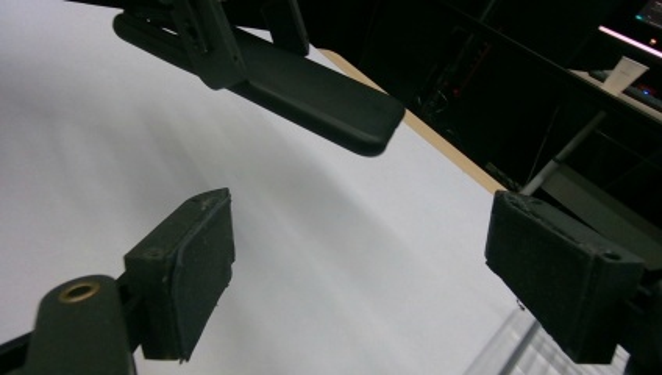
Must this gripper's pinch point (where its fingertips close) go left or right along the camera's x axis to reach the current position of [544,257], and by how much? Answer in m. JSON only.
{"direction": "right", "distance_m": 0.040}

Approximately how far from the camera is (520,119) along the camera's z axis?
5.025ft

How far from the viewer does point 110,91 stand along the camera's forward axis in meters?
0.310

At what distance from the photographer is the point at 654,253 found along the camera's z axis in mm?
1305

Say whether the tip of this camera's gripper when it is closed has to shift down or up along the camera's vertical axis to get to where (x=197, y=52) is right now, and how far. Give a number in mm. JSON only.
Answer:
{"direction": "up", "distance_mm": 69}

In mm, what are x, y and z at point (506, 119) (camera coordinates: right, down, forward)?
(833, -318, 1596)

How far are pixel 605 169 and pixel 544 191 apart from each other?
0.845ft

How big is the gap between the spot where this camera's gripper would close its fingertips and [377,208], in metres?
0.216

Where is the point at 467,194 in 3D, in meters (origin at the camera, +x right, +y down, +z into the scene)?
(0.166, 0.009, 0.409)

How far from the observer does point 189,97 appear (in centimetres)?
35.1

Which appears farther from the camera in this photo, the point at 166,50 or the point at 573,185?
the point at 573,185

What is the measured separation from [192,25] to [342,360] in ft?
0.639

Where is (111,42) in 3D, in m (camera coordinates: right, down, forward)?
(-0.245, -0.161, 0.376)

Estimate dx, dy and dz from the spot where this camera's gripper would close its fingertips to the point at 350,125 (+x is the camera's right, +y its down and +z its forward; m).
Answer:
(0.001, -0.036, 0.052)

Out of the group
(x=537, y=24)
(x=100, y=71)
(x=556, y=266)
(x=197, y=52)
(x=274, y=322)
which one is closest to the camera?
(x=556, y=266)

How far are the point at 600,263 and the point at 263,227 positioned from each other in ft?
0.717

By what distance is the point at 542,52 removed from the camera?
146.2cm

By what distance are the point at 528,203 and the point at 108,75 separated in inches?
14.86

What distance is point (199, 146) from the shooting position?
30.0 centimetres

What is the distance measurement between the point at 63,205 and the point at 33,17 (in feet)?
0.915

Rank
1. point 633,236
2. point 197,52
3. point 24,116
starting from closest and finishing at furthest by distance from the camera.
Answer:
point 197,52 < point 24,116 < point 633,236

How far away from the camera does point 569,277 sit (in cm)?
7.0

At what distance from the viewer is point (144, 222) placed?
0.222 m

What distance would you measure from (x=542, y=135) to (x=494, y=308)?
1666 millimetres

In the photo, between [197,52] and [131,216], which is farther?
[131,216]

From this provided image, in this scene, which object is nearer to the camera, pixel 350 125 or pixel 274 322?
pixel 350 125

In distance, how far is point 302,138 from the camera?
37.0cm
